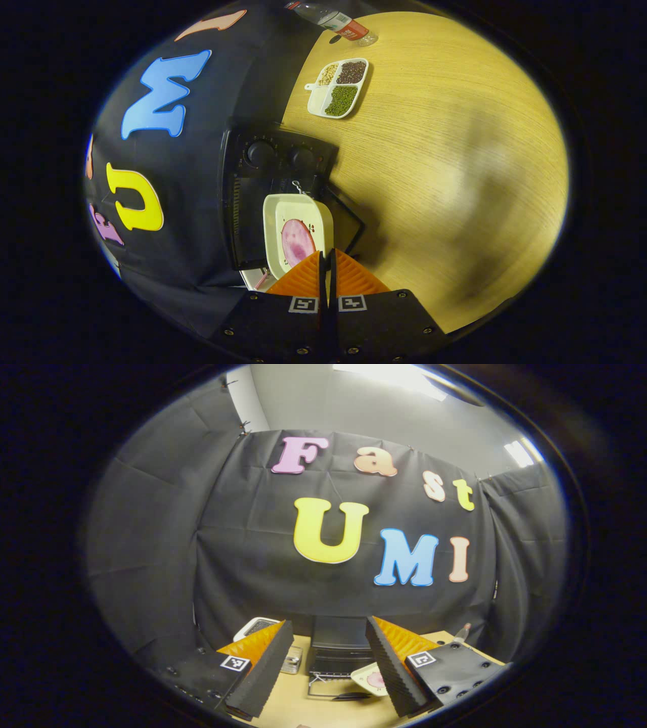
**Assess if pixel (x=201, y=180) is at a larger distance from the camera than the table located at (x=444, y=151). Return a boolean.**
true

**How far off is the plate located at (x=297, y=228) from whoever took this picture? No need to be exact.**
19 cm

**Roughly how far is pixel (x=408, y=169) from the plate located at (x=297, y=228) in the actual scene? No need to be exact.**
16 cm

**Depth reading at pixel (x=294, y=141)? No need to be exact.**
23 cm

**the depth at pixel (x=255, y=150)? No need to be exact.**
19 cm

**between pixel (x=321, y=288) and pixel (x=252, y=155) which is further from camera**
pixel (x=252, y=155)

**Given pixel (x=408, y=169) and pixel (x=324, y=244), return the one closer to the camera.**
pixel (x=324, y=244)

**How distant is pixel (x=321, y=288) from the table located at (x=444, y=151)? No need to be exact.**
20 cm

